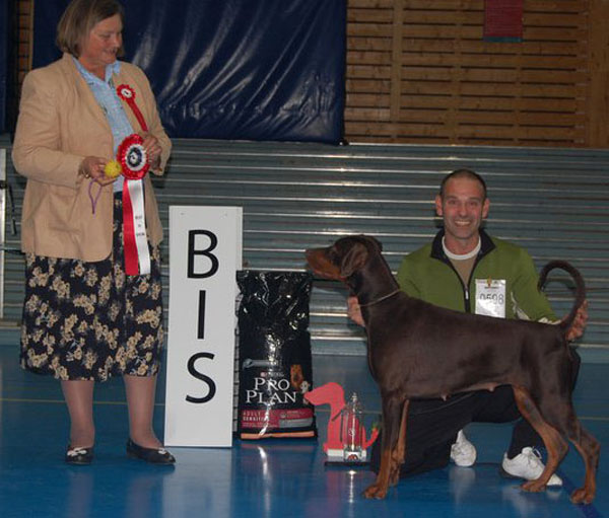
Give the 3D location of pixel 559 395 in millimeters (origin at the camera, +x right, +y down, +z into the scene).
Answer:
(904, 485, 3385)

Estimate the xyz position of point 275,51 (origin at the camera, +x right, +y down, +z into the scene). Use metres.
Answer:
(-0.26, -1.90, 8.74)

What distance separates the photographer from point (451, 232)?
386 cm

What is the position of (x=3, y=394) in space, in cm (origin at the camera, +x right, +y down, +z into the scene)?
(-169, 77, 538)

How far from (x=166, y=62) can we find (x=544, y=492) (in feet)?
20.0

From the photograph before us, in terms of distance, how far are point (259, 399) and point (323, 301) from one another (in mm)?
3753

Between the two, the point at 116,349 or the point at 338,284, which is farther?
the point at 338,284

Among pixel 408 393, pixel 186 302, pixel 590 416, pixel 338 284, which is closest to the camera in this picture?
pixel 408 393

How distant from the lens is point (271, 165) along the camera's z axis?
8.88m

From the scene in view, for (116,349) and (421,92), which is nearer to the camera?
(116,349)

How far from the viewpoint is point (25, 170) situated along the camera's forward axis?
3592 mm

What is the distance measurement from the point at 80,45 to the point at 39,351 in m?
1.19

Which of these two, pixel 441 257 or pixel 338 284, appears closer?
pixel 441 257

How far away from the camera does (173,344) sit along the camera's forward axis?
4211 mm

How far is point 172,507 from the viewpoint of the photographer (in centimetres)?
332

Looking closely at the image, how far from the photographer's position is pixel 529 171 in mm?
8852

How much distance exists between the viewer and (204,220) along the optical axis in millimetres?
4227

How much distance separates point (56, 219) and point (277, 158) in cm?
533

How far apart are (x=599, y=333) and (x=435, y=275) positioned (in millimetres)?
4600

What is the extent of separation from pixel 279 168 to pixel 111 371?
17.3 ft

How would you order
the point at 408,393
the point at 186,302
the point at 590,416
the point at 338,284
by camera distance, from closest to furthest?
the point at 408,393, the point at 186,302, the point at 590,416, the point at 338,284

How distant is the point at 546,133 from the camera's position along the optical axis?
9.08 metres

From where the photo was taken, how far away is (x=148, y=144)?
366 cm
